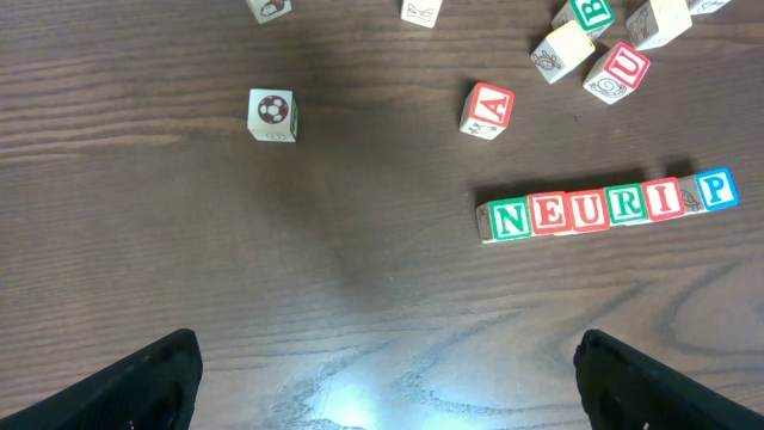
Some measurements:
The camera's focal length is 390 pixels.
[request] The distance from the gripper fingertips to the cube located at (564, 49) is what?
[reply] From the fingertips, the distance to the cube located at (564, 49) comes to 29.4 centimeters.
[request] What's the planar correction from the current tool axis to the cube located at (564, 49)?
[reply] To line the gripper up with the cube located at (564, 49) in its own frame, it should move 13.9 centimeters to the right and 5.6 centimeters up.
